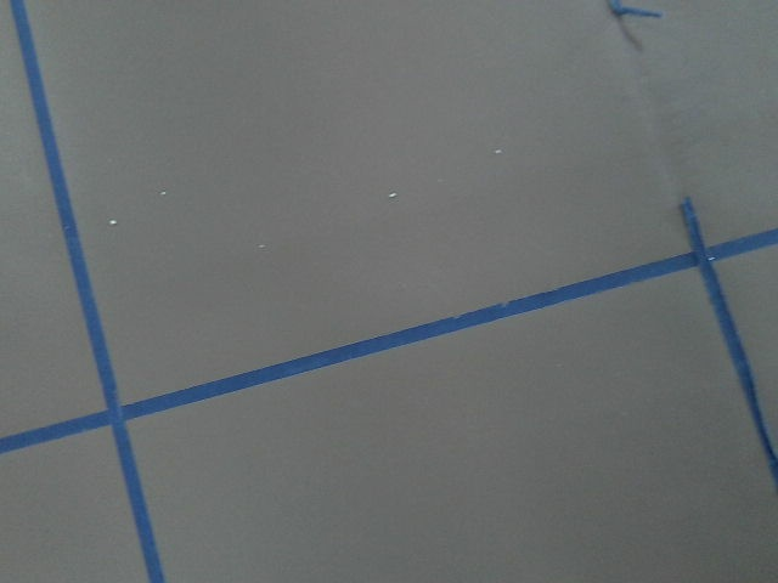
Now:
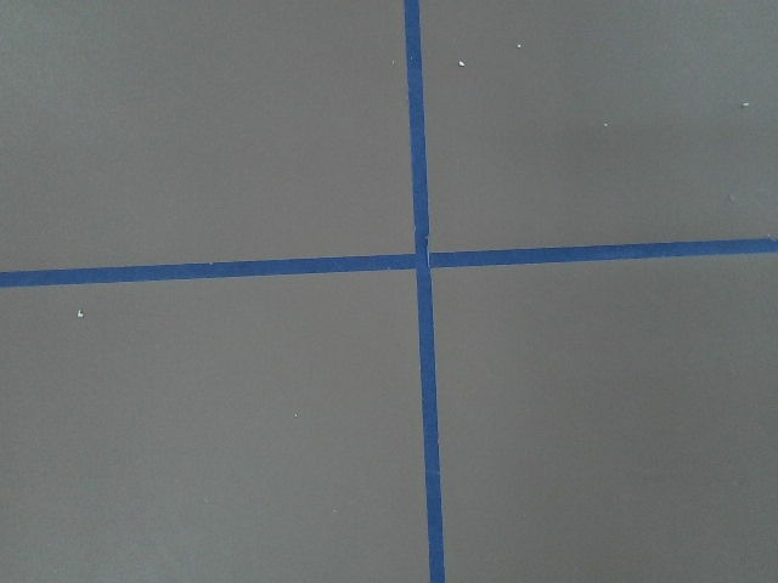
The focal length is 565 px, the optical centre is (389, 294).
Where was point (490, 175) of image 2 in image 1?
[162, 319]
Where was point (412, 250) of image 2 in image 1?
[103, 408]
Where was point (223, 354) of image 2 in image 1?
out of view
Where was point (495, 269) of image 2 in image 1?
[186, 407]
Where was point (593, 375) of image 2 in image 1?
[306, 491]
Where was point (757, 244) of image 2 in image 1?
[437, 324]
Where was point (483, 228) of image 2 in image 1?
[166, 371]
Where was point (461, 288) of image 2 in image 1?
[157, 434]
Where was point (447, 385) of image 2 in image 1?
[164, 533]
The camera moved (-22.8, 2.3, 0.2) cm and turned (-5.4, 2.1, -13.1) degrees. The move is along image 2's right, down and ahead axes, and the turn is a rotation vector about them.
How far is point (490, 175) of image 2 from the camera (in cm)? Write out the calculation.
Match in image 1: (162, 319)
Lens distortion: small
Without the rotation = (162, 319) rotated by (5.4, -2.1, 13.1) degrees = (143, 211)
Disparity in x = 143 - 490 = -347 px
Pixels from centre = 143 - 389 = -246 px
Depth = (focal length * move right - pixels from centre * move ahead) / disparity = (565 * (-22.8) - (-246) * 0.2) / (-347) = (-12882 - (-49.2)) / (-347) = -12832.8 / (-347) = 37.0 cm
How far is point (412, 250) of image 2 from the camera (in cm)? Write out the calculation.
Match in image 1: (103, 408)
Lens distortion: small
Without the rotation = (103, 408) rotated by (5.4, -2.1, 13.1) degrees = (67, 285)
Disparity in x = 67 - 412 = -345 px
Pixels from centre = 67 - 389 = -322 px
Depth = (focal length * move right - pixels from centre * move ahead) / disparity = (565 * (-22.8) - (-322) * 0.2) / (-345) = (-12882 - (-64.4)) / (-345) = -12817.6 / (-345) = 37.2 cm
